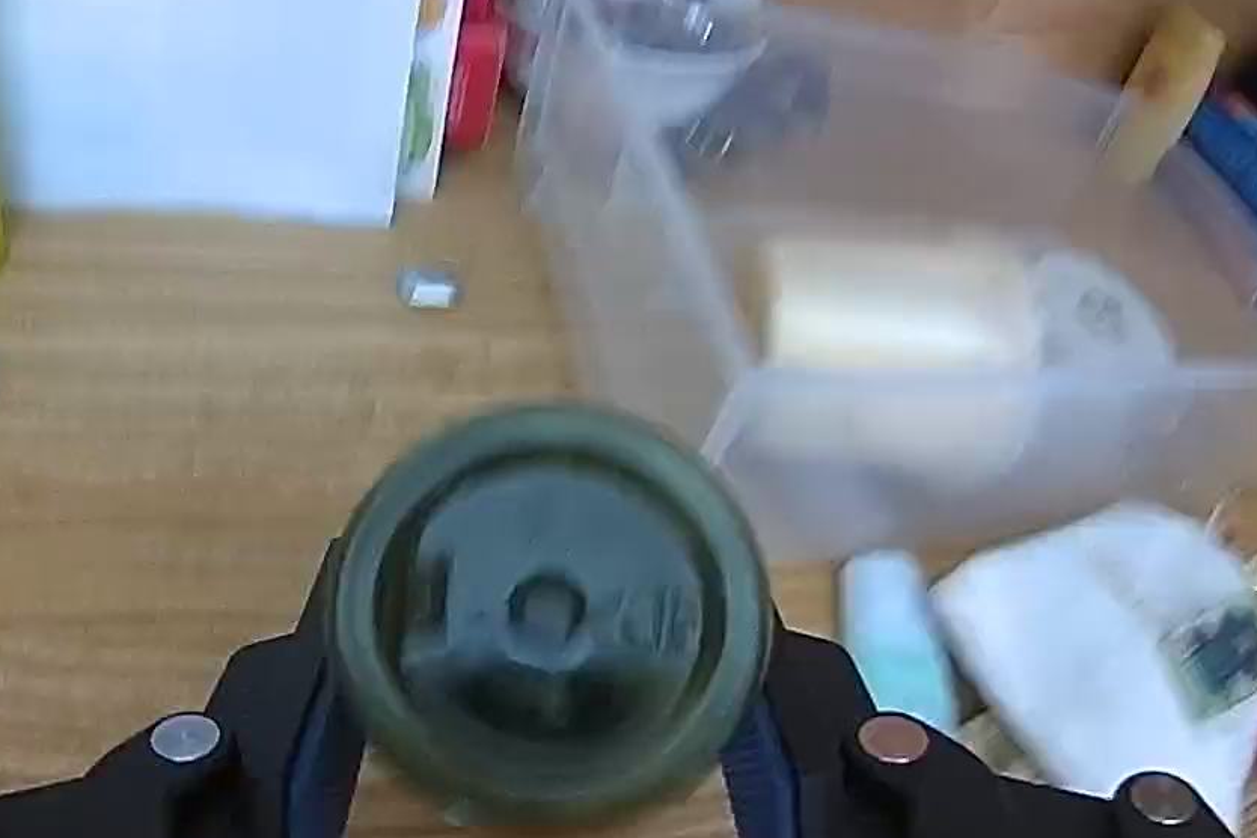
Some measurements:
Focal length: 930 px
### I'm curious, is the dark green round jar wider than 7 cm?
no

### Is the dark green round jar to the left or right of the white cloth located at [1055, 623] in the image?
left

### The white cloth located at [1055, 623] is the goal; which way does the dark green round jar move relative to the camera: farther or closer?
farther

